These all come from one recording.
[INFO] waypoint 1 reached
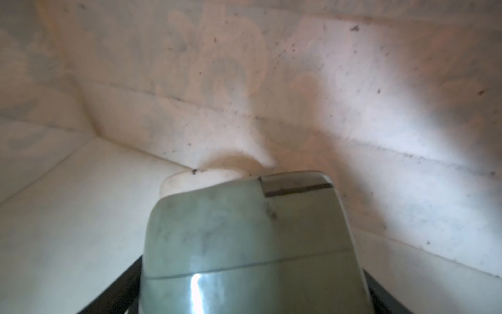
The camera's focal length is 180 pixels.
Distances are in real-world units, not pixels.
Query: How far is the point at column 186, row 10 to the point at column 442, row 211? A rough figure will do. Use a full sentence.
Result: The Euclidean distance from the point at column 186, row 10 to the point at column 442, row 211 measures 16 centimetres.
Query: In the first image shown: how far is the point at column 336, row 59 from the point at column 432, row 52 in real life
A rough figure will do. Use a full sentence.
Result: Between the point at column 432, row 52 and the point at column 336, row 59, the distance is 3 centimetres.
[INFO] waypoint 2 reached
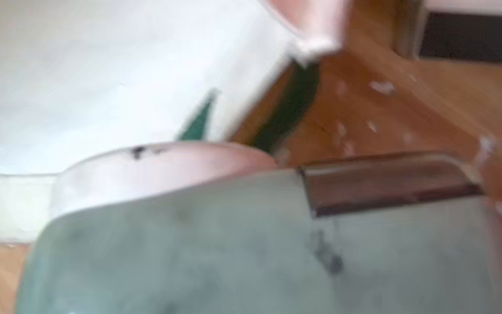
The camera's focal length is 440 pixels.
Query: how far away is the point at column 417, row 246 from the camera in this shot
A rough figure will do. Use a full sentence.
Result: The range from the camera to the point at column 417, row 246 is 7 centimetres.
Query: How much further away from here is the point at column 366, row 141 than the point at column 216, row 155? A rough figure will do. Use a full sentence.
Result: Taking the point at column 216, row 155 as the reference, the point at column 366, row 141 is farther away by 13 centimetres.
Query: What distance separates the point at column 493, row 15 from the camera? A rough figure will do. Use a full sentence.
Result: The point at column 493, row 15 appears at a camera distance of 17 centimetres.
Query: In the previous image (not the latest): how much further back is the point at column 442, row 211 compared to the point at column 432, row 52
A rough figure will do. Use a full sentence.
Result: Depth-wise, the point at column 442, row 211 exceeds the point at column 432, row 52 by 3 centimetres.
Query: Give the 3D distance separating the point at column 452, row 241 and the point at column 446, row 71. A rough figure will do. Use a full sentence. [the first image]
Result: The Euclidean distance from the point at column 452, row 241 to the point at column 446, row 71 measures 10 centimetres.
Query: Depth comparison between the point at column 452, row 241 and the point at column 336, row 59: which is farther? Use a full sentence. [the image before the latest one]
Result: As for the point at column 452, row 241 and the point at column 336, row 59, the farther away is the point at column 452, row 241.
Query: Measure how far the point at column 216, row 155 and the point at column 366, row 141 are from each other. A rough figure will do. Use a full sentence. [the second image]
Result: The distance separating the point at column 216, row 155 and the point at column 366, row 141 is roughly 15 centimetres.
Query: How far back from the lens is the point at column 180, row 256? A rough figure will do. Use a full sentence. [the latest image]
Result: Judging by eye, the point at column 180, row 256 is 7 centimetres from the camera.
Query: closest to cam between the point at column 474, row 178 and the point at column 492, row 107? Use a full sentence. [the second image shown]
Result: Of the two, the point at column 474, row 178 and the point at column 492, row 107, the one nearest the camera is the point at column 474, row 178.
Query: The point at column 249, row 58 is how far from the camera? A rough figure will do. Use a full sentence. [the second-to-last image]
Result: The camera sees the point at column 249, row 58 at a depth of 9 centimetres.
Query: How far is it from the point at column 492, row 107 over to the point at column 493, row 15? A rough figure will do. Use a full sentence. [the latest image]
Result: From the point at column 492, row 107 to the point at column 493, row 15 it is 4 centimetres.
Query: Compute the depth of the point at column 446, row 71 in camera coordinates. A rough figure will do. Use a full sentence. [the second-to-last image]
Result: The distance between the lens and the point at column 446, row 71 is 7 centimetres.
